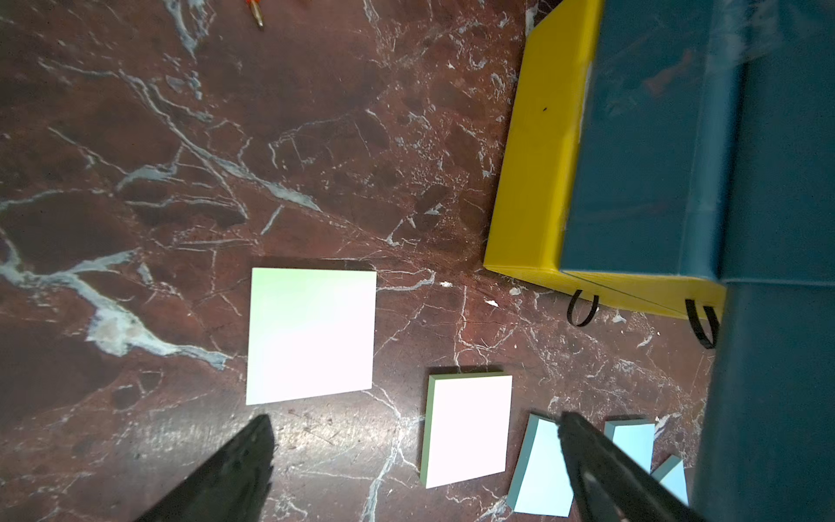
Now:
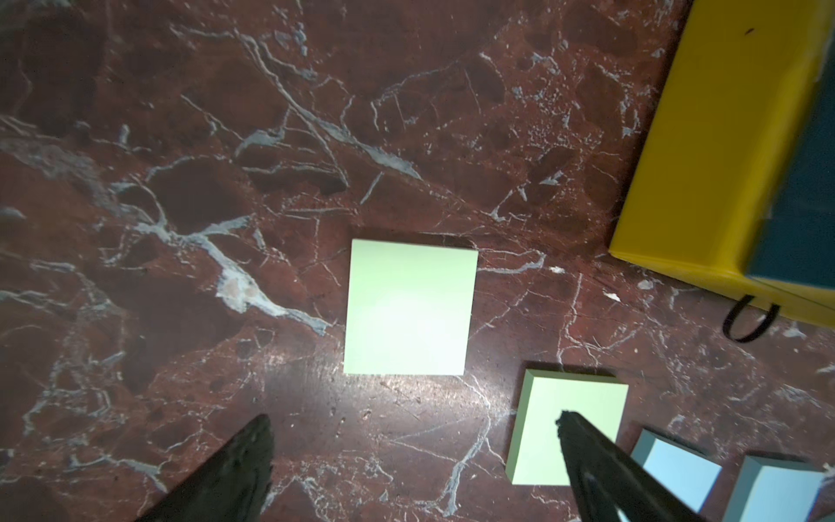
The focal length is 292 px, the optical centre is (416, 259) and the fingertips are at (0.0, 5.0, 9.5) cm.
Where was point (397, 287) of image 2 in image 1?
[301, 310]
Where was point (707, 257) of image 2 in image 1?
[537, 261]
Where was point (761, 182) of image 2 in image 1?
[559, 206]
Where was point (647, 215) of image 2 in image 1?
[503, 235]
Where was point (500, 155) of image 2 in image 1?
[390, 190]
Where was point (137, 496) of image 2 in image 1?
out of view
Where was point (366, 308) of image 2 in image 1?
[268, 335]
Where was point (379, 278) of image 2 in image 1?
[282, 304]
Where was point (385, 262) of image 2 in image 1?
[287, 288]
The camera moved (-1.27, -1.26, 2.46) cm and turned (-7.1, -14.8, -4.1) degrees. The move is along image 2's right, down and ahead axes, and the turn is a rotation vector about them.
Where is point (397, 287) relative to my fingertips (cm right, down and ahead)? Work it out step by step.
In image 1: (301, 310)
Lens distortion: small
Without the rotation = (301, 310) rotated by (7.1, 14.8, 4.1) degrees = (381, 266)
Shift in y = 266 - 287 = -21 px
Pixels from centre = 266 - 259 = 7 px
Depth = (focal length * move down - pixels from centre * move ahead) / shift = (292 * (-1.26) - 7 * 2.46) / (-21) = (-367.92 - 17.22) / (-21) = -385.14 / (-21) = 18.3 cm
Right of the camera ≈ -1.2 cm
Down from the camera ≈ 1.6 cm
Offset = (right, down, depth) - fingertips = (-1.2, 1.6, 18.3) - (0.0, 5.0, 9.5) = (-1.2, -3.4, 8.8) cm
Between the fingers? no
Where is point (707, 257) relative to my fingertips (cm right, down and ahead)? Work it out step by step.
In image 1: (537, 261)
Lens distortion: small
Without the rotation = (537, 261) rotated by (7.1, 14.8, 4.1) degrees = (640, 235)
Shift in x = 640 - 707 = -67 px
Pixels from centre = 640 - 416 = 224 px
Depth = (focal length * move right - pixels from centre * move ahead) / shift = (292 * (-1.27) - 224 * 2.46) / (-67) = (-370.84 - 551.04) / (-67) = -921.88 / (-67) = 13.8 cm
Right of the camera = (x - centre x) * depth / focal length = (707 - 416) * 13.8 / 292 = 13.8 cm
Down from the camera = (y - centre y) * depth / focal length = (257 - 259) * 13.8 / 292 = -0.1 cm
Offset = (right, down, depth) - fingertips = (13.8, -0.1, 13.8) - (0.0, 5.0, 9.5) = (13.8, -5.1, 4.3) cm
Between the fingers? no
